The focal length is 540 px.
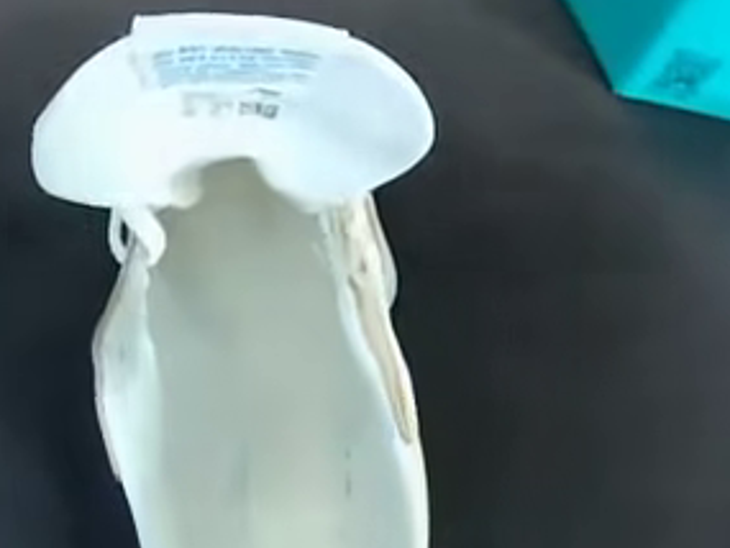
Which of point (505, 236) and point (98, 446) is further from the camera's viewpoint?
point (505, 236)

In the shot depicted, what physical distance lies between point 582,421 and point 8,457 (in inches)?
11.01

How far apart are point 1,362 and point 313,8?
0.283 meters

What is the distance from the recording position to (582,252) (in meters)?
0.275

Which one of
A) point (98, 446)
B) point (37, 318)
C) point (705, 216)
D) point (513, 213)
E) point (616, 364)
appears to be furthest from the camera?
point (705, 216)

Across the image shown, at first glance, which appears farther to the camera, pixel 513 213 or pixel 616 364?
pixel 513 213

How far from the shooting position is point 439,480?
223 millimetres

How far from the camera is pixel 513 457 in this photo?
0.230 meters

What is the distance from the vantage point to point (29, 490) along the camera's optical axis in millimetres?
201

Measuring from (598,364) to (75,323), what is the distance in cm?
25.9

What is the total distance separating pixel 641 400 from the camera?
248 millimetres

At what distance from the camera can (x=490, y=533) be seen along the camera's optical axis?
21.6 cm

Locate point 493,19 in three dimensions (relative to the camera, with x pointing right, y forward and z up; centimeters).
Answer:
(9.2, 34.1, 18.1)

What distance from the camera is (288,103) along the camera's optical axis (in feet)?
0.388

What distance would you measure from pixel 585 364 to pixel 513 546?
9.5 centimetres

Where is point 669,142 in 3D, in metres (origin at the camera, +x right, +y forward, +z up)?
(0.206, 0.319, 0.101)

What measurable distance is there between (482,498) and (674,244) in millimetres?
192

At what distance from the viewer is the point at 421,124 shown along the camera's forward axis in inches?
4.02

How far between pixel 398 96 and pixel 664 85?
0.307 m

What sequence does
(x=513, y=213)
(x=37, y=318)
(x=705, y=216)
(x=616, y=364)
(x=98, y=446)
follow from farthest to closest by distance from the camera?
1. (x=705, y=216)
2. (x=513, y=213)
3. (x=616, y=364)
4. (x=37, y=318)
5. (x=98, y=446)

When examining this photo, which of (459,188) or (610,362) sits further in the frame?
(459,188)

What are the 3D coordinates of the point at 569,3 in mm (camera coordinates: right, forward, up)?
(158, 355, 214)

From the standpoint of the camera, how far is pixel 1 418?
8.35 inches
